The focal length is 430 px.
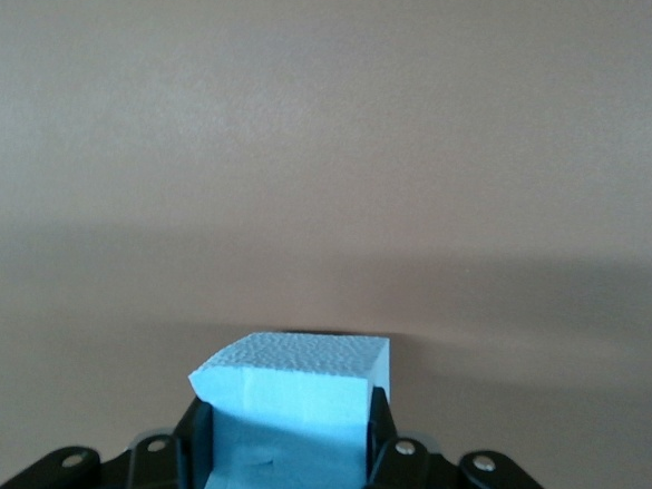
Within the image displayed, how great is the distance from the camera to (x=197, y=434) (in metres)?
0.130

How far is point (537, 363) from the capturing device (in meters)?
0.190

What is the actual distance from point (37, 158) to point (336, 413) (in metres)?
0.194

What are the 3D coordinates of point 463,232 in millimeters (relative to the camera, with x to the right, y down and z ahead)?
(60, -5, 189)

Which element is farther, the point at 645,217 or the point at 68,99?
the point at 68,99

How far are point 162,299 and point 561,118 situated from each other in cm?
19.9

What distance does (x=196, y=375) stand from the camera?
139mm

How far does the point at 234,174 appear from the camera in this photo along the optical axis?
201 millimetres

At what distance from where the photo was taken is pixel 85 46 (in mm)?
204

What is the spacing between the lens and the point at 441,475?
0.107m

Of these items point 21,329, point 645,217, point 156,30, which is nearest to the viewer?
point 645,217

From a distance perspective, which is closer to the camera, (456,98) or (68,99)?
(456,98)

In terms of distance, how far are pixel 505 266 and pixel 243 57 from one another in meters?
0.149

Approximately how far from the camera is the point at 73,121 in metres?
0.210

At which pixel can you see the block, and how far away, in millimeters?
(289, 440), 137 millimeters

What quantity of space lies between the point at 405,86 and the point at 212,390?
0.143 meters

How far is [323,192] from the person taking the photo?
0.642 ft

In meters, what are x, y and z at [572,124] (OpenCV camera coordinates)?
(0.101, -0.049, 0.177)
